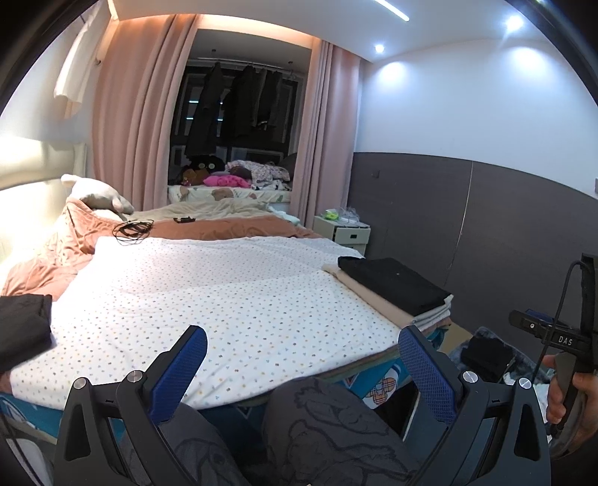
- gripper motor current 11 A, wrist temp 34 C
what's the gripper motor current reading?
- The gripper motor current is 11 A.
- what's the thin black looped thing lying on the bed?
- It's a coiled black cable.
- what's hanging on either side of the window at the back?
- pink curtains
- Depth of the dotted sheet @ 231,298 from the viewer, in cm? Answer in JSON.
- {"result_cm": 64.4}
- How far into the scene is the spot at pixel 267,299, counting from the camera, in cm? Answer in JSON.
- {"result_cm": 66.4}
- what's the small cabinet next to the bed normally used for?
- storing bedside items
